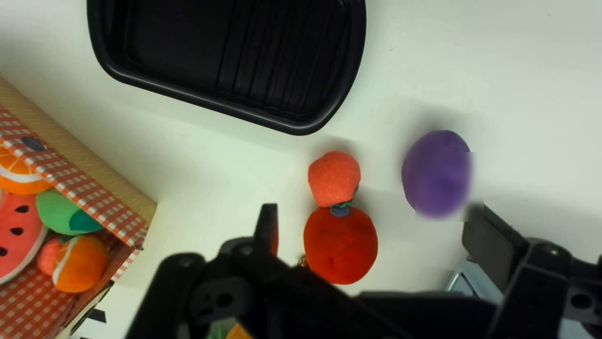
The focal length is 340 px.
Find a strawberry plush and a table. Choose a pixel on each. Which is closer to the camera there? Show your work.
Strawberry plush: at (334, 178), depth ≈ 34.1 cm
Table: at (212, 165), depth ≈ 39.2 cm
Compare the depths: 34.1 < 39.2
Answer: strawberry plush
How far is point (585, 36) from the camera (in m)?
0.331
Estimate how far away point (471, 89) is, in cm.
35.2
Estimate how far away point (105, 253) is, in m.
0.369
